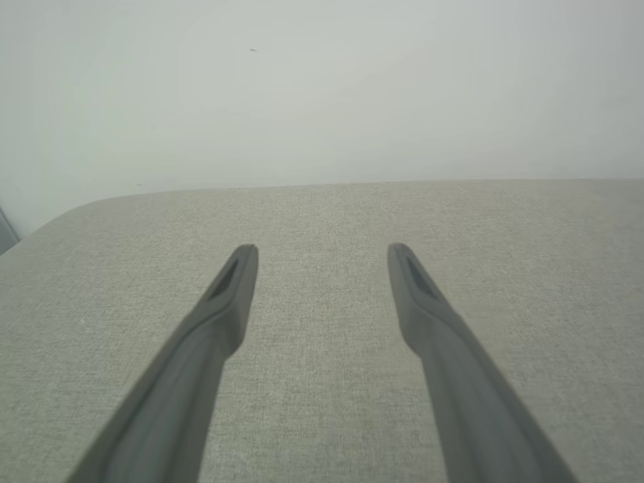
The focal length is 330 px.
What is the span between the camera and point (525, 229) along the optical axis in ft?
1.029

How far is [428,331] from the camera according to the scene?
0.074 m

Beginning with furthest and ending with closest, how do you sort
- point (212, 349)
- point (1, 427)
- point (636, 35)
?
point (636, 35) → point (1, 427) → point (212, 349)

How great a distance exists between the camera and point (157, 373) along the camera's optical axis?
64 mm

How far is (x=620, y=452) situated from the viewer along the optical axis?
0.158m

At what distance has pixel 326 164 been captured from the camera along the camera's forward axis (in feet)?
2.061

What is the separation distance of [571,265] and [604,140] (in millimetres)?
505

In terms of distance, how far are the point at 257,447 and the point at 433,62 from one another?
0.576 metres

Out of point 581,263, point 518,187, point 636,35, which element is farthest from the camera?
point 636,35

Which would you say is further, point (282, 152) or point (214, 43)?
point (282, 152)

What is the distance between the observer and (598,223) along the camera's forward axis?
0.317 m

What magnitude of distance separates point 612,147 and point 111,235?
84.5cm

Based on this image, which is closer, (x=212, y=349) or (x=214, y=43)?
(x=212, y=349)

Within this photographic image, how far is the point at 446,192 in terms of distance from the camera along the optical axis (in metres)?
0.409

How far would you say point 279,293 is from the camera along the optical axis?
263 mm

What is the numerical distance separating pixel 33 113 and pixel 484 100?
2.684ft

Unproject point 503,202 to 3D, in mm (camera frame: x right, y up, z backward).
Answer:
(208, 44, -367)

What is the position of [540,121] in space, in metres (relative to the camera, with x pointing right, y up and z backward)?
(0.398, 0.219, -0.570)

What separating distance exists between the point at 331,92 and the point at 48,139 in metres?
0.547

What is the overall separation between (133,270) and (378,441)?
0.837 feet

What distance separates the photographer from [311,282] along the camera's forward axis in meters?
0.271

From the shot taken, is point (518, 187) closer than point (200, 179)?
Yes

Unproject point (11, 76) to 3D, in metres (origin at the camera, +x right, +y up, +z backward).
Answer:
(-0.547, 0.291, -0.552)
